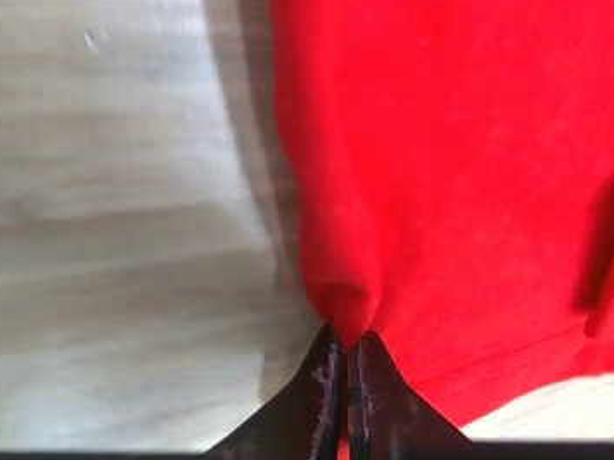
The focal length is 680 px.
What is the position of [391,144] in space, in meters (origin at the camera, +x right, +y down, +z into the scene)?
(0.017, -0.017, 0.134)

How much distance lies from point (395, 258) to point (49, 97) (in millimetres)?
74

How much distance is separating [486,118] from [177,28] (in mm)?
67

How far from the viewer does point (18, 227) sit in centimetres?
11.1

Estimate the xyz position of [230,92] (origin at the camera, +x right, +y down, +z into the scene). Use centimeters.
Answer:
(-1.3, -2.3, 11.7)

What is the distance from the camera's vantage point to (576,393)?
21.2 centimetres

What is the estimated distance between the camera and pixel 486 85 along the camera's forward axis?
0.454ft

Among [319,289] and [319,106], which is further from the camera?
[319,289]

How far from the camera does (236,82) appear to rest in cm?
11.7

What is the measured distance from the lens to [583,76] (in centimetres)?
15.0

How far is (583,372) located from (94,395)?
5.57 inches

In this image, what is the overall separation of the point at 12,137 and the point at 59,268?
0.023 m

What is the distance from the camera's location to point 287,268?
0.453 ft

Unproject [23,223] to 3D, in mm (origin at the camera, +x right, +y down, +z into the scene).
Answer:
(-45, -1, 111)

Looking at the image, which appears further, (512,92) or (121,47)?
(512,92)

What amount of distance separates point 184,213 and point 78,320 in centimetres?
2.6

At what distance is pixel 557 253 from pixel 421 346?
0.146ft

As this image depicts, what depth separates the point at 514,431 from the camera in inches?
8.03

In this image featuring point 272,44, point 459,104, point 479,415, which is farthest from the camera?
point 479,415

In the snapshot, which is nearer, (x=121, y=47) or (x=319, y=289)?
(x=121, y=47)

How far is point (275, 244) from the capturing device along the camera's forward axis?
0.440 feet

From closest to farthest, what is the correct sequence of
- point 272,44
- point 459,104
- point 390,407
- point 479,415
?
point 390,407 → point 272,44 → point 459,104 → point 479,415

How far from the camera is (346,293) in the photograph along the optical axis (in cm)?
13.8
